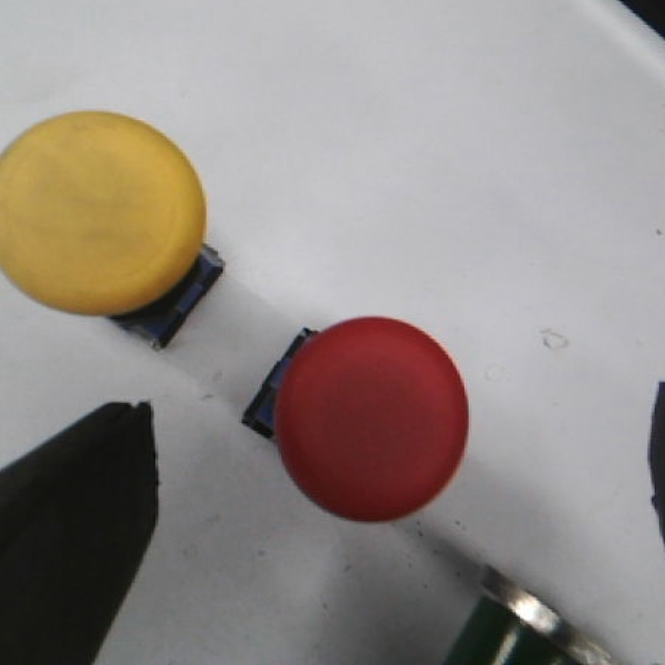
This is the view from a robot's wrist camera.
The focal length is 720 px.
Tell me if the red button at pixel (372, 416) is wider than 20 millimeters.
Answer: yes
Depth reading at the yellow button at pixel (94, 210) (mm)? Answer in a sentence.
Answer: Along the camera's viewing axis, the yellow button at pixel (94, 210) is 131 millimeters out.
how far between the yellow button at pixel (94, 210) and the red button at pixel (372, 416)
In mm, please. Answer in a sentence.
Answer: In the real scene, the yellow button at pixel (94, 210) and the red button at pixel (372, 416) are separated by 64 millimeters, point to point.
